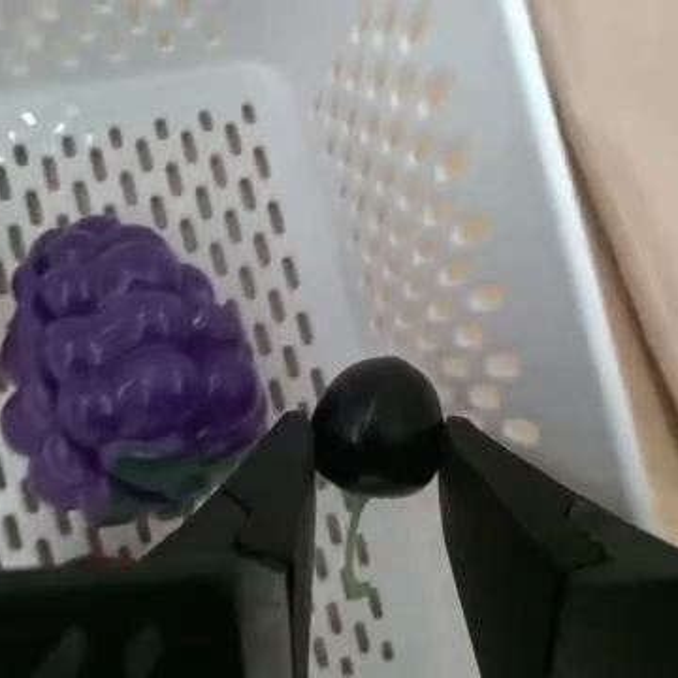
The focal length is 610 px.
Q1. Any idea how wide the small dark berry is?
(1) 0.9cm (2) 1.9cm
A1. (2) 1.9cm

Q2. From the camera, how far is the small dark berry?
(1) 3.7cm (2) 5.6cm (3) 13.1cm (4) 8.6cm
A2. (4) 8.6cm

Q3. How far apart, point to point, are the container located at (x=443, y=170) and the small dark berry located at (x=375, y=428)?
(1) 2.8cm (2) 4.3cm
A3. (2) 4.3cm

